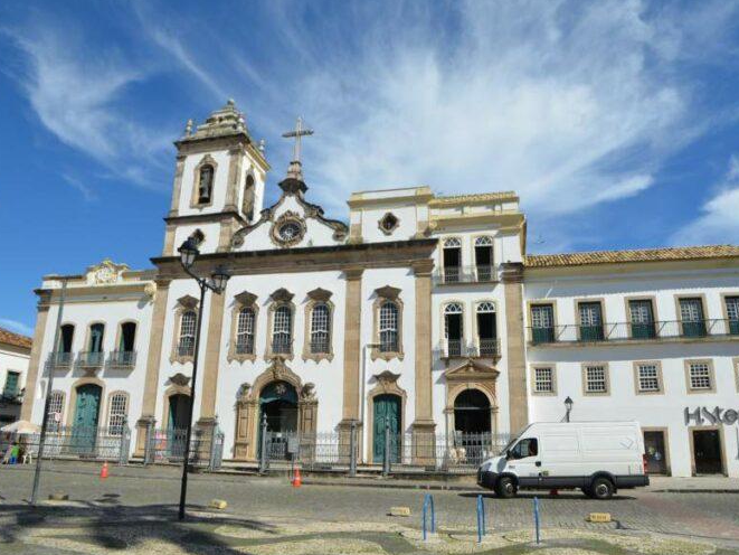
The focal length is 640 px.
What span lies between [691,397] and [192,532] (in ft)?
67.2

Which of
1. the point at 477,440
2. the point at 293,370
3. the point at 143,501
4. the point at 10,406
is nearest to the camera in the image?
the point at 143,501

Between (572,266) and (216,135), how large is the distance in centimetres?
1894

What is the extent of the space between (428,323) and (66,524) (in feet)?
57.9

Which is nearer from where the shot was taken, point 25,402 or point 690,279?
point 690,279

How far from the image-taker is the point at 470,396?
2589 cm

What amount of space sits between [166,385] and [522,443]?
17.8 meters

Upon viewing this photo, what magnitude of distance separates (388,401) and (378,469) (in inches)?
118

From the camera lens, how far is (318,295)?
28730 mm

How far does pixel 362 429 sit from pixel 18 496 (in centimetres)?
1344

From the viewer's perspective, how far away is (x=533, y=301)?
2672 centimetres

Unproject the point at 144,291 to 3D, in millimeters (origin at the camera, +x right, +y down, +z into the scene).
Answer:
(-10873, 676, 31297)

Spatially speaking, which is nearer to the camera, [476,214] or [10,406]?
[476,214]

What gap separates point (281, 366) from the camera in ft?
92.0

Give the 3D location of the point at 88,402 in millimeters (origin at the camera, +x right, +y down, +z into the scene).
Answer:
(-13381, 5945, 30868)

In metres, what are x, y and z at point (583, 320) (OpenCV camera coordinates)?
(8.72, 1.76, 26.18)

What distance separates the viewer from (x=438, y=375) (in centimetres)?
2617

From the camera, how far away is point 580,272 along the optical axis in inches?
1043

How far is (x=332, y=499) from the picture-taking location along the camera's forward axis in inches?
655

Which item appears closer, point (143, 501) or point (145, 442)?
point (143, 501)

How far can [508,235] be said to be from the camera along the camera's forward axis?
27.2 meters

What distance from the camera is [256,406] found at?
27.9 metres

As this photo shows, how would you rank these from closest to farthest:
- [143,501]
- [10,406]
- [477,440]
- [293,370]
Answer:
[143,501]
[477,440]
[293,370]
[10,406]
